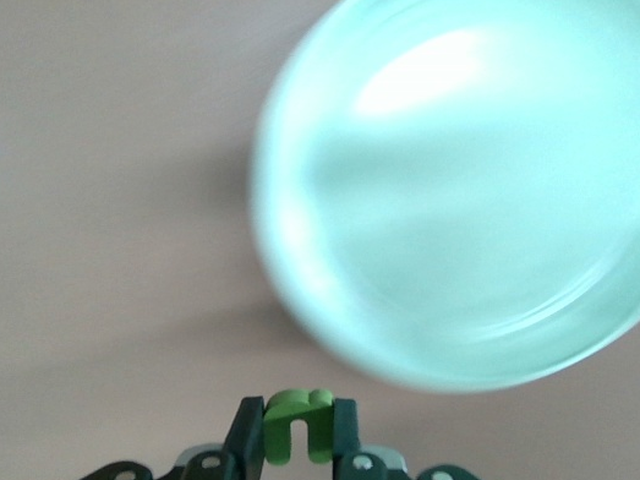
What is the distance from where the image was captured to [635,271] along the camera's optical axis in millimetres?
219

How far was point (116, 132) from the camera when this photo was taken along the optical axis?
0.232 metres

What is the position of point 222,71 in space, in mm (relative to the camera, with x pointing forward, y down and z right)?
(222, -78, -45)

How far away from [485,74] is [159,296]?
0.645ft

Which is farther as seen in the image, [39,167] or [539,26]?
[39,167]

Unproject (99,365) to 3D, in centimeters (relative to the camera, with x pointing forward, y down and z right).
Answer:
(27.0, 7.2, -12.6)

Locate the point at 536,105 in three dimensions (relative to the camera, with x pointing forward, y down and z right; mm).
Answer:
(215, -61, 99)

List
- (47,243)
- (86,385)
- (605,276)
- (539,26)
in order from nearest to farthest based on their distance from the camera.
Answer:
(539,26) < (605,276) < (47,243) < (86,385)

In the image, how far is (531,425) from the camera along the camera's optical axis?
10.44 inches

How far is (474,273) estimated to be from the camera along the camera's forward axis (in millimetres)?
236

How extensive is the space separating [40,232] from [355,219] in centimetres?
16.4

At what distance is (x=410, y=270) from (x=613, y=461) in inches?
6.89

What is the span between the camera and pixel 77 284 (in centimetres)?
25.6

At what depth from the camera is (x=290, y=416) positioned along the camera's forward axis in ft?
0.482

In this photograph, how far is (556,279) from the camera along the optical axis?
0.234 metres

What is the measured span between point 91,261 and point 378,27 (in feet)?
0.606

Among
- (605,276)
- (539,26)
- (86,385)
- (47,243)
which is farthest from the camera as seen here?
(86,385)

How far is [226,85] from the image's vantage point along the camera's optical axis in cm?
22.3

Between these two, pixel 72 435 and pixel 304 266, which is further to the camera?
pixel 72 435

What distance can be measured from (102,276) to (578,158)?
0.810 feet

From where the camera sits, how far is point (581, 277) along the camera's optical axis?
0.756ft

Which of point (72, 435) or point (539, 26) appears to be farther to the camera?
point (72, 435)

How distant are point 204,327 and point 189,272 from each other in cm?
3.3
